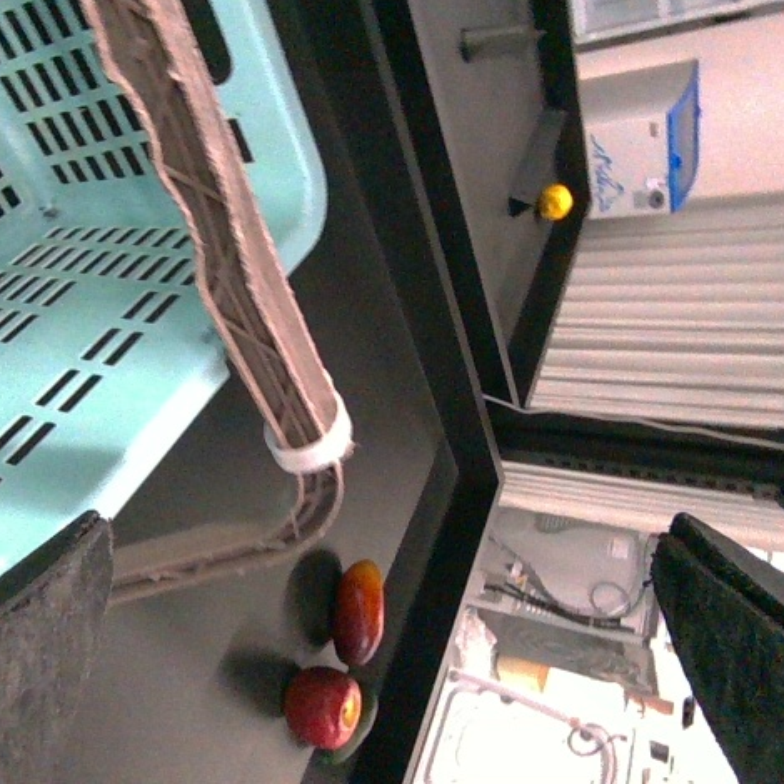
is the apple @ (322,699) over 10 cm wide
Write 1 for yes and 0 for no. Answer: 0
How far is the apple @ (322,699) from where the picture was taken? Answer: 661 mm
